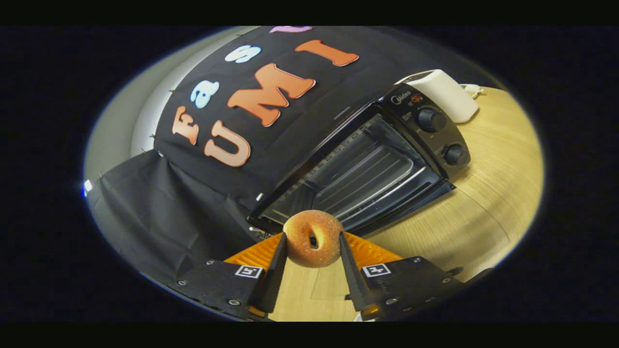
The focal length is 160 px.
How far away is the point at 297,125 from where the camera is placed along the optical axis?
2.102 ft

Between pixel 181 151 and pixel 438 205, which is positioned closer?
pixel 438 205

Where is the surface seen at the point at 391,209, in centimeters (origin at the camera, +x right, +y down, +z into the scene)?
(11.7, 5.0, 21.4)

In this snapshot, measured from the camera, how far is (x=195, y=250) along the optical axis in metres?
0.662

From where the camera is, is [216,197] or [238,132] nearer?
[238,132]

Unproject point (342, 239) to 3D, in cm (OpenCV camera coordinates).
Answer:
(2.4, 5.7, 12.3)

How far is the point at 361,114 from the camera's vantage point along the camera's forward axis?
0.523 ft

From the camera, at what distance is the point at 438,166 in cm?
15.3

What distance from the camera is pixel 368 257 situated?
0.091 metres

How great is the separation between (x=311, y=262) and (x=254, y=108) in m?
0.693

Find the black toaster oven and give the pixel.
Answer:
[368,164]

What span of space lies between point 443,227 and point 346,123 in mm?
191

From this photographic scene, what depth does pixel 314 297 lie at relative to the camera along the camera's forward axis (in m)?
0.220

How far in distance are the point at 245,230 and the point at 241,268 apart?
1.070 metres

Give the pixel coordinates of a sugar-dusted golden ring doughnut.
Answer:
(313, 238)

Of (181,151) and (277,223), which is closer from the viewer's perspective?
(277,223)

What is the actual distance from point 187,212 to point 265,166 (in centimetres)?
65.2

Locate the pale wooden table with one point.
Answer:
[489,193]

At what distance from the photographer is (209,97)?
53.2cm

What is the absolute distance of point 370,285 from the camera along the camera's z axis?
0.055 meters
